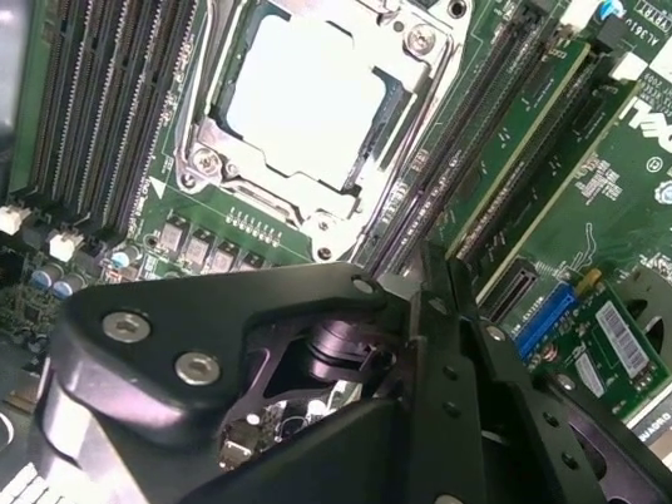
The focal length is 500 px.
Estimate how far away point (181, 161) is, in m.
0.176
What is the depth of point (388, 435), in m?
0.082
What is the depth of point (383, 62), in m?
0.152
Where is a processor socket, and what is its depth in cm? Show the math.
Location: (327, 90)
Endpoints: (227, 44), (415, 143)
Apparent size = sqrt((415 - 227)^2 + (143 - 44)^2) = 212 px
Physical size: about 6.7 cm
Depth = focal length * physical size / apparent size = 500 * 6.7 / 212 = 15.8 cm
